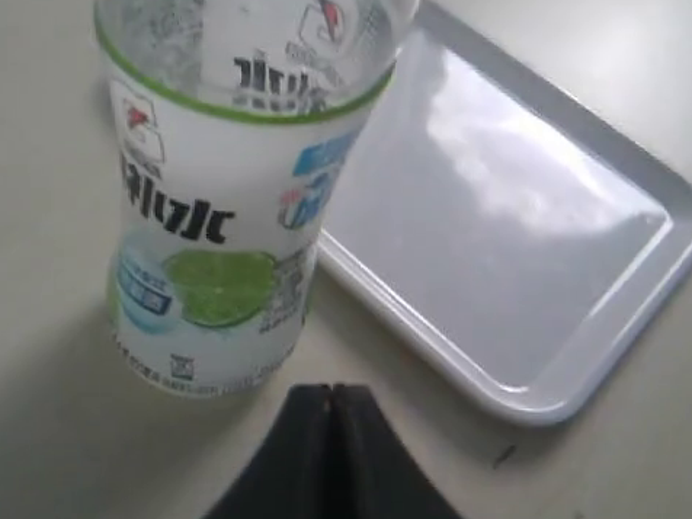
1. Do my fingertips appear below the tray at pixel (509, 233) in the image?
yes
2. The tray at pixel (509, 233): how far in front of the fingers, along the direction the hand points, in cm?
21.0
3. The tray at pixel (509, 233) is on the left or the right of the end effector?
right
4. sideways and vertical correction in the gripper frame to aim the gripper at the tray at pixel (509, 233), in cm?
right by 8.1, down by 3.7
